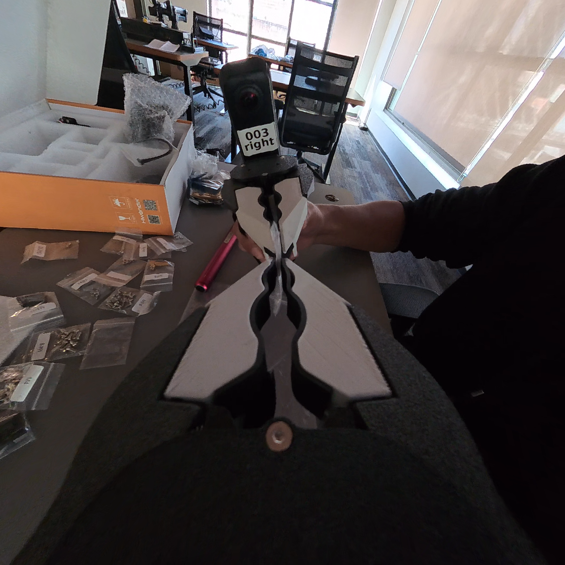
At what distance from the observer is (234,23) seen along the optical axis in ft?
14.225

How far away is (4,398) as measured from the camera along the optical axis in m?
0.209

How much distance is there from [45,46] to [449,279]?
219.0cm

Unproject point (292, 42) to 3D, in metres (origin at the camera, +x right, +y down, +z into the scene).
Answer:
(0.172, -4.082, 4.027)

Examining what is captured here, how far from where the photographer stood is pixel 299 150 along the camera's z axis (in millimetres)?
2175

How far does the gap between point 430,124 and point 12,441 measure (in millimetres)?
3784

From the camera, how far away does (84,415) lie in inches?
8.41

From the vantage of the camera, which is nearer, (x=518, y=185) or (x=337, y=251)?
(x=518, y=185)

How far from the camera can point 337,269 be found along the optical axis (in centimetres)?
41.6

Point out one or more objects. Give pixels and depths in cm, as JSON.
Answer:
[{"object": "orange box", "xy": [76, 202], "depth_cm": 33.2}, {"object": "red tube", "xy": [217, 263], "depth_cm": 35.3}, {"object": "dark tabletop", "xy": [336, 275], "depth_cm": 40.6}]

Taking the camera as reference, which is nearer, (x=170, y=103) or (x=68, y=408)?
(x=68, y=408)

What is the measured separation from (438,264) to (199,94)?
14.033 ft

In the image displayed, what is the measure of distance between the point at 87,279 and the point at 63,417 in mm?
167

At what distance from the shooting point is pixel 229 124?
3194 mm

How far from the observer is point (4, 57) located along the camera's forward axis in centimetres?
35.6

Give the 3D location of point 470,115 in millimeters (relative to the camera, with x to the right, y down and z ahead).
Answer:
(1764, -1563, 2222)

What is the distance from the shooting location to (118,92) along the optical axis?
5.388ft

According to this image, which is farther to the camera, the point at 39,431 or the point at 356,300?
the point at 356,300
